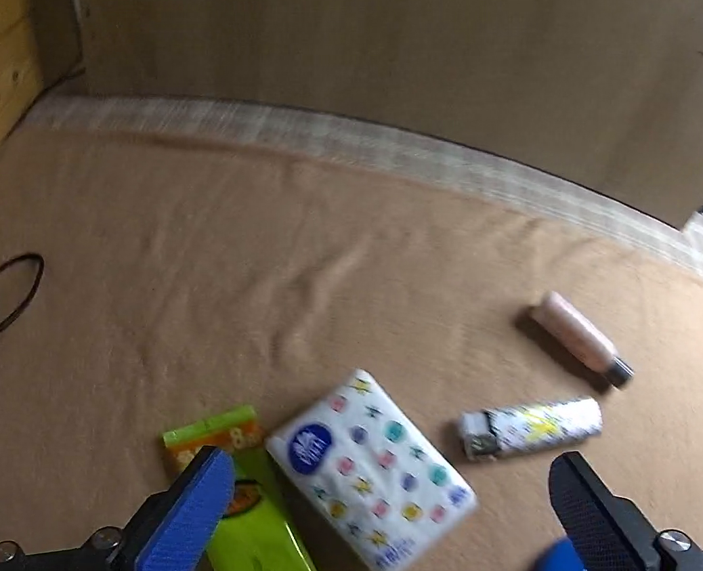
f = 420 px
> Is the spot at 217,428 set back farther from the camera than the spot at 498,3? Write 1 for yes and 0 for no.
0
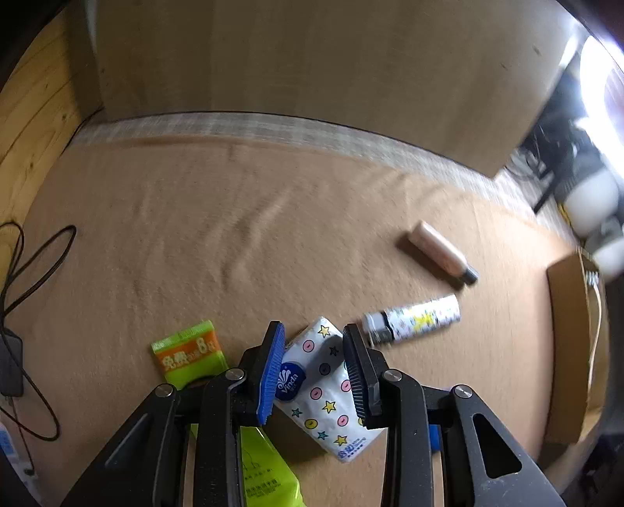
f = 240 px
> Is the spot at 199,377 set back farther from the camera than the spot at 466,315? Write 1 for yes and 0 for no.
0
